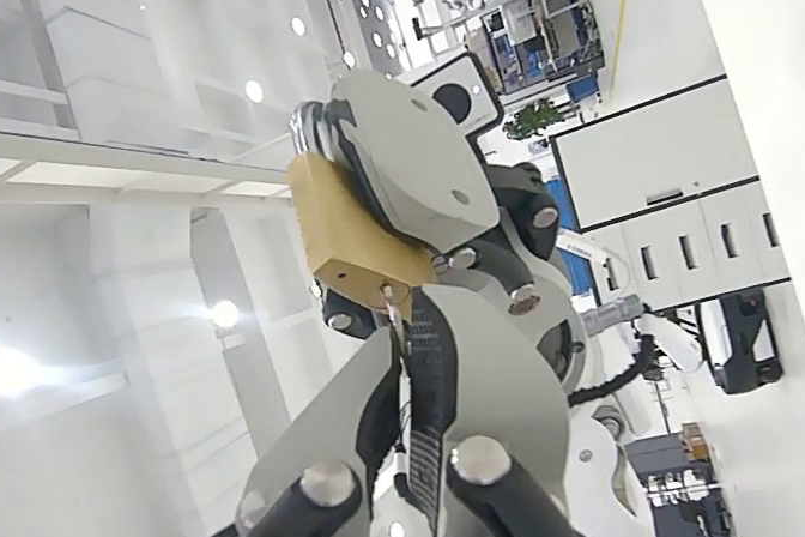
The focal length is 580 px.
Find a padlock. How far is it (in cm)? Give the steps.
Location: (349, 225)
Opposite edges: (313, 277), (371, 215)
Span in the image = √((371 - 313)² + (277 - 215)²) = 85 px
True span ≈ 2.6 cm
Distance from the camera = focal length · true span / span in the image = 580 · 2.6 / 85 = 17.7 cm
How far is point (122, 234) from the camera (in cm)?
401.4
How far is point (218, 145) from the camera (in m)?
5.365
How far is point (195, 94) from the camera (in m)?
5.161
